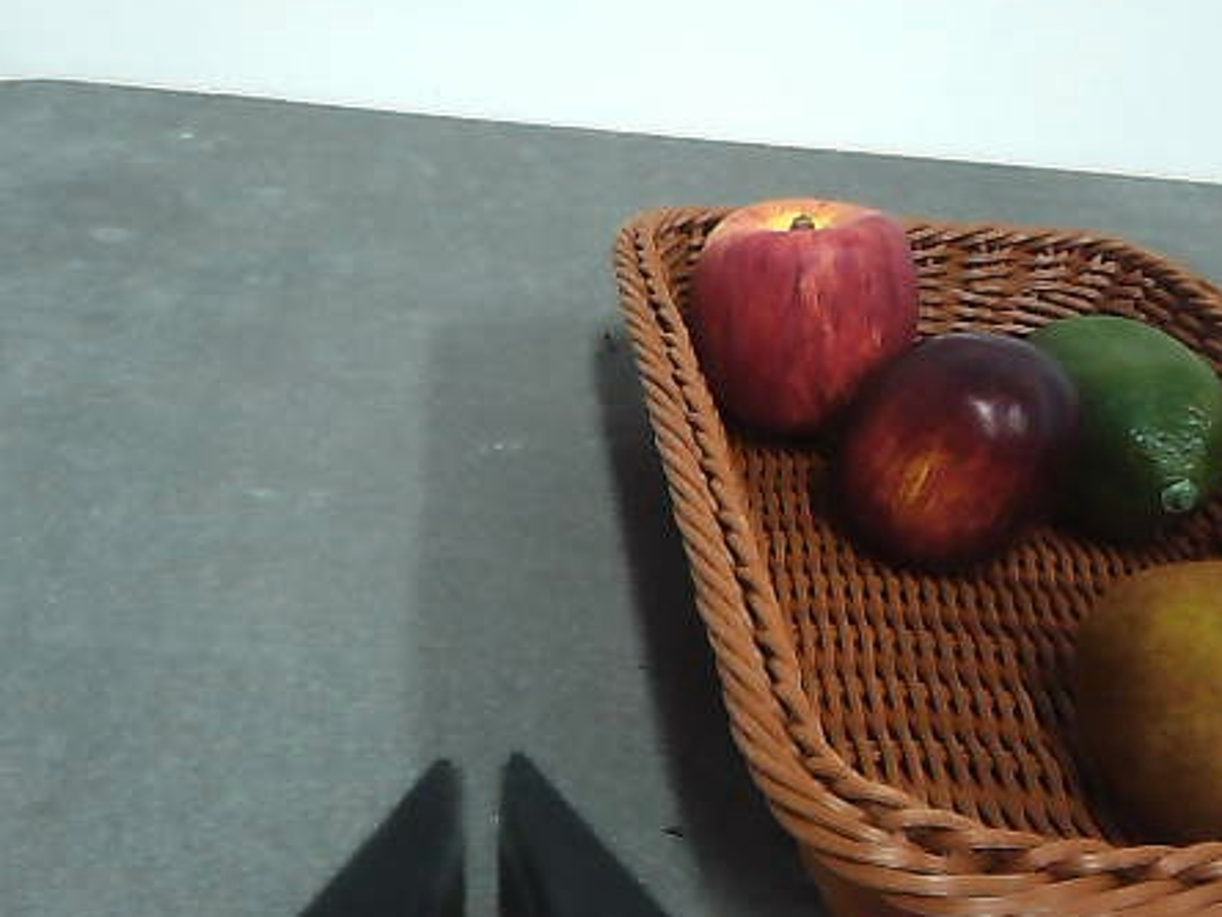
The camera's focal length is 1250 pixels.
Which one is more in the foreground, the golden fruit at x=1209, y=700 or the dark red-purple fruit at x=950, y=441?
the golden fruit
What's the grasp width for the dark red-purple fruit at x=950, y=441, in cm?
6.7cm
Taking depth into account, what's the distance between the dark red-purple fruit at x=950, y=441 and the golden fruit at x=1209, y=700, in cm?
9.2cm
